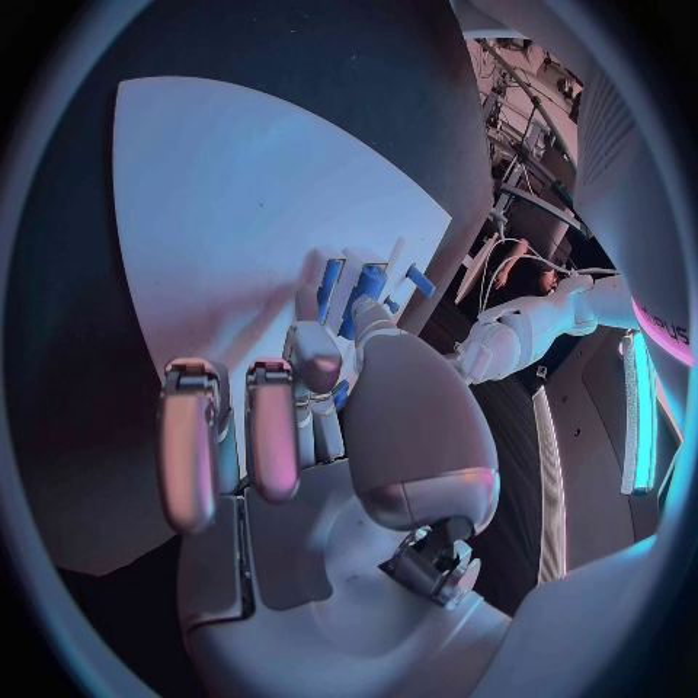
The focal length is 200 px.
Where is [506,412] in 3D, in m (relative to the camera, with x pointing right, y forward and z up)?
(1.742, 1.624, -0.552)

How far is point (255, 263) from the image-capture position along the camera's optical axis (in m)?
0.102

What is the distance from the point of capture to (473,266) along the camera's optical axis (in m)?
1.441

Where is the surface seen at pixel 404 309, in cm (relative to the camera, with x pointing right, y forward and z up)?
(12.8, 39.5, 6.5)

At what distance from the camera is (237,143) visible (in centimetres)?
5.8

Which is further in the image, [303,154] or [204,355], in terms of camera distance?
[204,355]

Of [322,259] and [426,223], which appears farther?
[426,223]

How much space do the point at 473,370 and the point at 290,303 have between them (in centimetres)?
31.2

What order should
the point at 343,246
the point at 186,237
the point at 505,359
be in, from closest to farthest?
the point at 186,237
the point at 343,246
the point at 505,359

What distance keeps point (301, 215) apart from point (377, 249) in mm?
97

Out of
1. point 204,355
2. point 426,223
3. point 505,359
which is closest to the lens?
point 204,355

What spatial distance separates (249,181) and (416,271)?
0.226 meters

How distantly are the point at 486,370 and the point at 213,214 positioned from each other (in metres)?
0.389

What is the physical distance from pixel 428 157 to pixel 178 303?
0.743 feet

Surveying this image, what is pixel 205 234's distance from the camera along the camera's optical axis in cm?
7.2

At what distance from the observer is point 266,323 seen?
0.449 feet

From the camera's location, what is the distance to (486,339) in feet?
0.969

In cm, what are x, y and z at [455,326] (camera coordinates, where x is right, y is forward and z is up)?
(133.9, 211.6, 20.5)

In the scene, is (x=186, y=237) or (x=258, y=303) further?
(x=258, y=303)

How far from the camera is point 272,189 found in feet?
0.272

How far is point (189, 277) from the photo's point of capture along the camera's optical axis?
3.00 inches

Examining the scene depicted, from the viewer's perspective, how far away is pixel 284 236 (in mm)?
105

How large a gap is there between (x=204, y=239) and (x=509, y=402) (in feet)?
8.705
